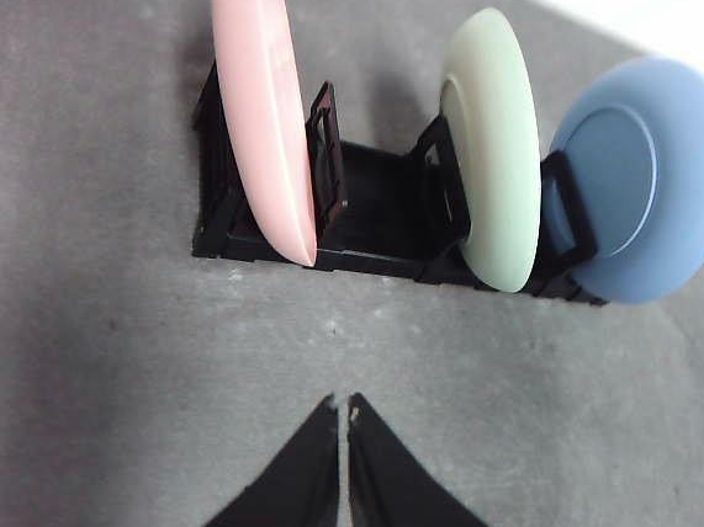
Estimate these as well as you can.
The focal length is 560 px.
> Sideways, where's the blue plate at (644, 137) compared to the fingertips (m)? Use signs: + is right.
+0.212
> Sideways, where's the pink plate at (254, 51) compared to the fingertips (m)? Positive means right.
-0.040
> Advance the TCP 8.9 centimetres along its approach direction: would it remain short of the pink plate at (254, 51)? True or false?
true
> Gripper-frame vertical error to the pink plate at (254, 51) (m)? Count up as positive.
+0.078
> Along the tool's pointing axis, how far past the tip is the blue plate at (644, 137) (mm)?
305
